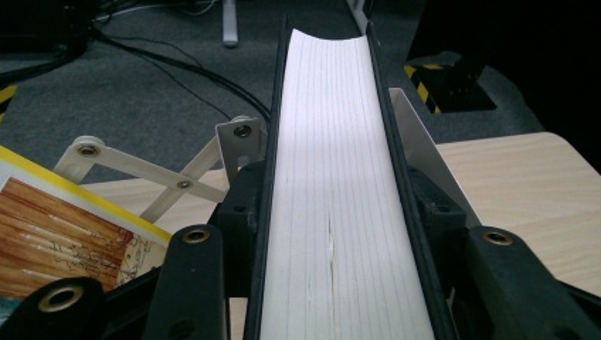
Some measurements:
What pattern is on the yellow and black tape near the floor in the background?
Diagonal stripes
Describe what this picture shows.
A black gripper holds a thick, dark-covered book above a light wooden table, with a white folding rack and a yellow-edged book or magazine nearby.
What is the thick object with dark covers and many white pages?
A book
Which would the camera see as farther away: the spot at (364, 298) or the spot at (535, 203)?
The spot at (535, 203) is further away.
Say the depth of the spot at (47, 156).
Its depth is about 101.5 centimeters.
I need to know: is the yellow book near (71, 225) over 8.8 centimeters from the camera?
Yes.
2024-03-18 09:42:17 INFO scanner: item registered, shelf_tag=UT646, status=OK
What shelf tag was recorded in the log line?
The recorded shelf tag is UT646.
